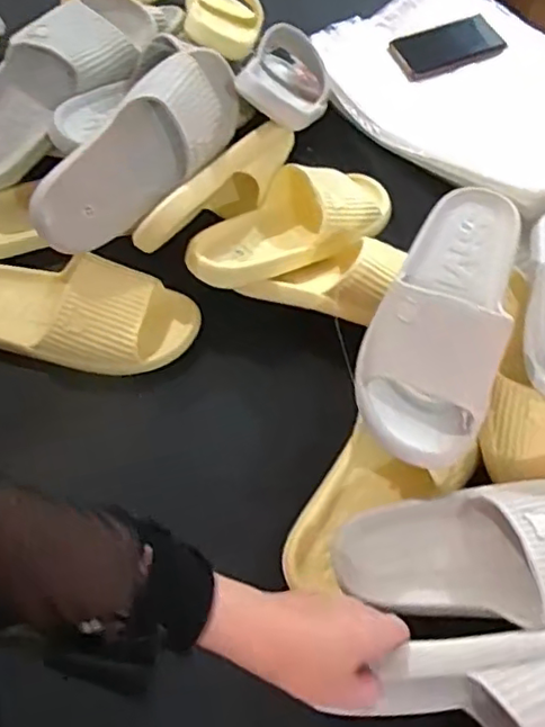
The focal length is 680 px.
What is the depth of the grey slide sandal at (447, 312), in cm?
59.4
